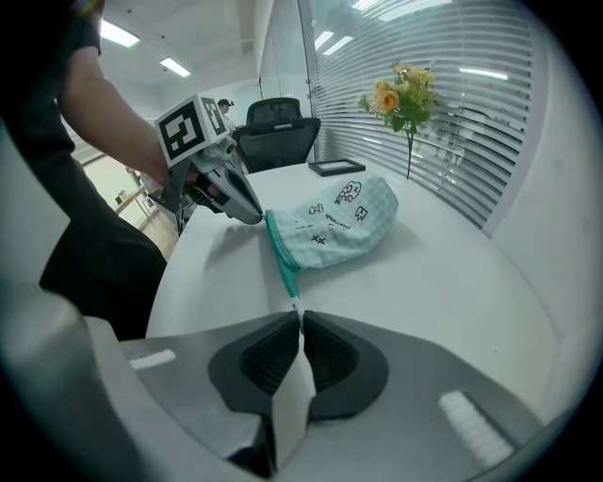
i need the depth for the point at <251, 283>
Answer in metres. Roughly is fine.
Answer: About 0.17 metres from the camera.
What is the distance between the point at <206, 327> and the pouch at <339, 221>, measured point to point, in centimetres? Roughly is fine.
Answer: They're about 21 centimetres apart.
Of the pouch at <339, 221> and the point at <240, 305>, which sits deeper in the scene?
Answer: The pouch at <339, 221>, it's more distant.
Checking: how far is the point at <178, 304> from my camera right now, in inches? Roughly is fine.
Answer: Somewhere near 6 inches.
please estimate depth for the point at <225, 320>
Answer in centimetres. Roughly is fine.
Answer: Around 13 centimetres.
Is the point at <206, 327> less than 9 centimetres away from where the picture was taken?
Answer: no
